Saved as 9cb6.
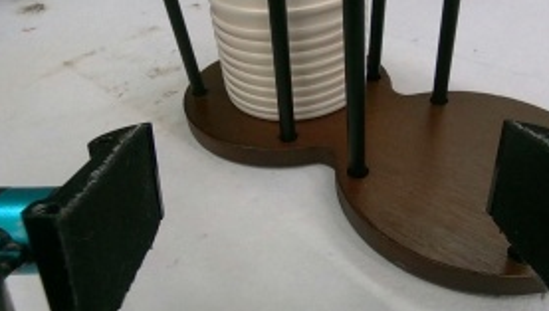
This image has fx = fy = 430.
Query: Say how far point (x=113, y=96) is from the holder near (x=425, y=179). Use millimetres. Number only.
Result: 186
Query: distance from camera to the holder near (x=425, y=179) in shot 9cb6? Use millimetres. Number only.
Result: 162
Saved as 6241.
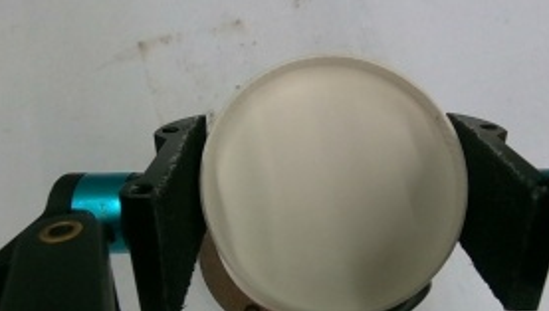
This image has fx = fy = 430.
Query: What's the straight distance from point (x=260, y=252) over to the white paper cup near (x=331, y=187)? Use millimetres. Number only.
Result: 21
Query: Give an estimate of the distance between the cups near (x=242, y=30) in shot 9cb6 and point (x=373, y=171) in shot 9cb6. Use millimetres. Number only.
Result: 77
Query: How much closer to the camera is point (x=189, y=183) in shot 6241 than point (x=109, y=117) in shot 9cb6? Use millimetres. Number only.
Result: 148
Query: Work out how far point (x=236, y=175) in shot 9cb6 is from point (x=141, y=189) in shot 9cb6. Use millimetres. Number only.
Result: 95
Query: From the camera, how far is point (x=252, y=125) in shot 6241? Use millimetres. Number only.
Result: 97
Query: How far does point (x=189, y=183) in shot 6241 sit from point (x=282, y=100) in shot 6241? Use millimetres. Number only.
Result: 27
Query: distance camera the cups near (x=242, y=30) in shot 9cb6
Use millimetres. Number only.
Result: 177
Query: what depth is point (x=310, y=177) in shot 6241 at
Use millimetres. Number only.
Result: 94
